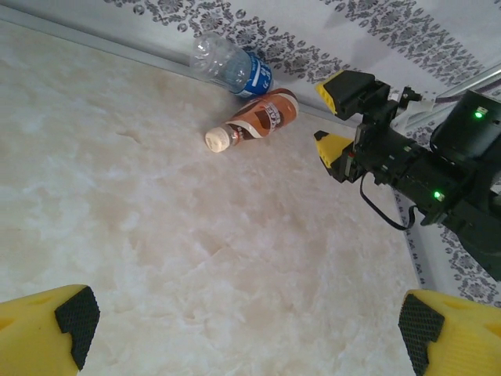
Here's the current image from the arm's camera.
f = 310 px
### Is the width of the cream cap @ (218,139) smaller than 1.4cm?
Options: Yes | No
No

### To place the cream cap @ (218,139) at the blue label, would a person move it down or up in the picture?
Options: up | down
up

